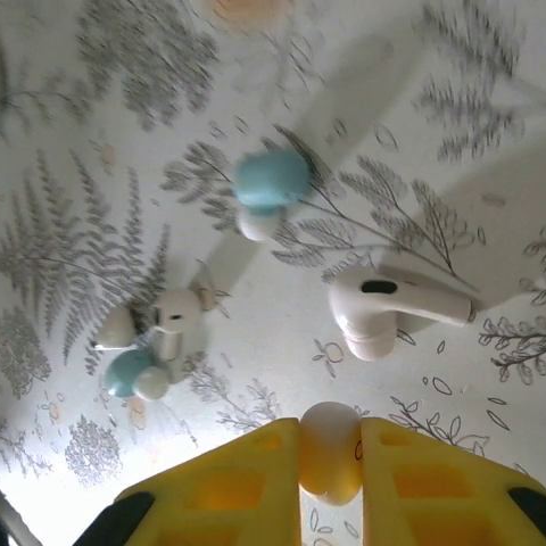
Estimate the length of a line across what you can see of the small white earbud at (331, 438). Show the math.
Physical span ≈ 1.9 cm
Endpoints: (331, 402), (331, 503)
Span in pixels = 503 - 402 = 101 px
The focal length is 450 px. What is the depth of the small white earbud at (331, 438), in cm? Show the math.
Distance = focal length * physical span / span in pixels = 450 * 1.9 / 101 = 8.5 cm
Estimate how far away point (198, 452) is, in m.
0.164
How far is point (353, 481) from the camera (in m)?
0.087
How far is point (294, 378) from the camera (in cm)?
13.2
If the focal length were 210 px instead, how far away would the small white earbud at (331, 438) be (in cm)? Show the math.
Distance = focal length * physical span / span in pixels = 210 * 1.9 / 101 = 4.0 cm
